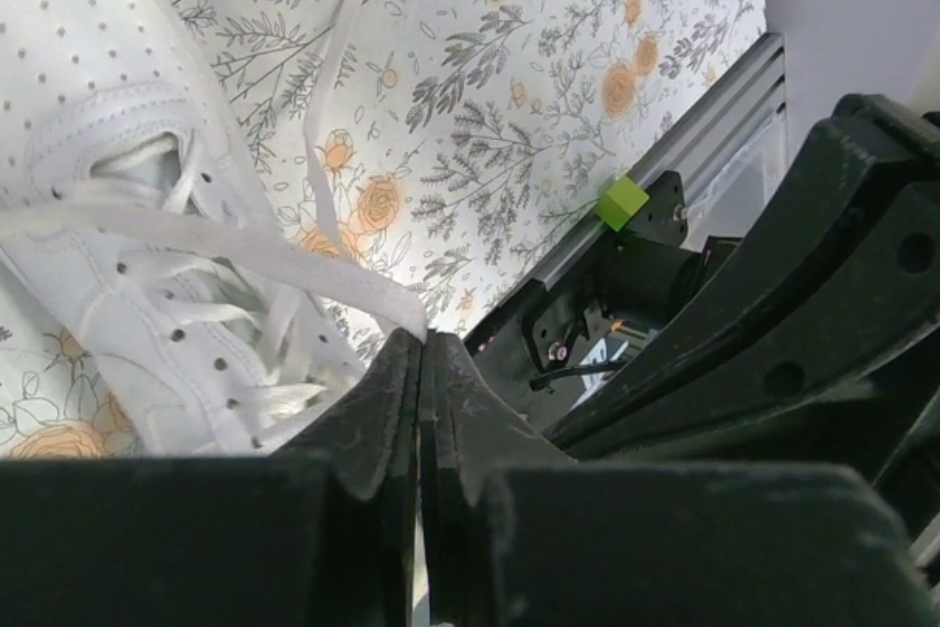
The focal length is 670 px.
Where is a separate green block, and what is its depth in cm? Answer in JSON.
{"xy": [625, 196], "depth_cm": 48.8}
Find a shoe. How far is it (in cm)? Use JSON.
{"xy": [50, 92], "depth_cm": 21.1}
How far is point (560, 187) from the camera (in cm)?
45.6
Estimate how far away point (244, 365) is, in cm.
20.1
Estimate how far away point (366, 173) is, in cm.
34.4
